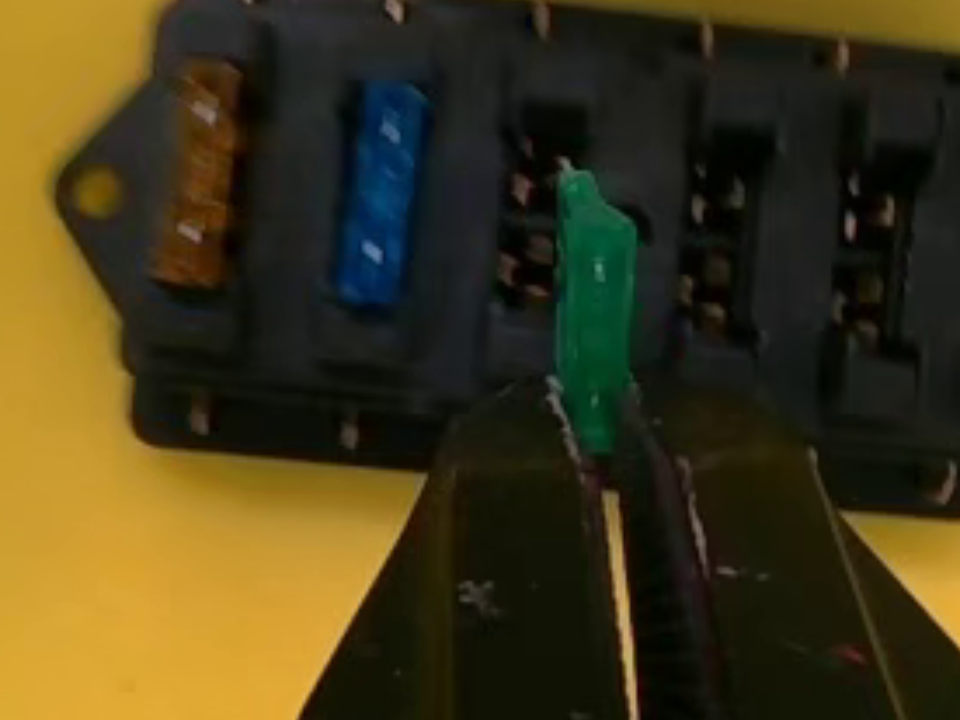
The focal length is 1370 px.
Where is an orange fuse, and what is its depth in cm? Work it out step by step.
Pixel: (196, 175)
Opposite edges: (186, 291), (216, 60)
Span in the image = √((216 − 186)² + (291 − 60)²) = 233 px
True span ≈ 2.2 cm
Distance from the camera = focal length × true span ÷ span in the image = 1370 × 2.2 ÷ 233 = 12.9 cm
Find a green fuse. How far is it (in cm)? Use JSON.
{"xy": [593, 314], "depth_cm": 10.2}
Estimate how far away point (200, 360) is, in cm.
13.0
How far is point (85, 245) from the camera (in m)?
0.144
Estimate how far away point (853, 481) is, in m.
0.147
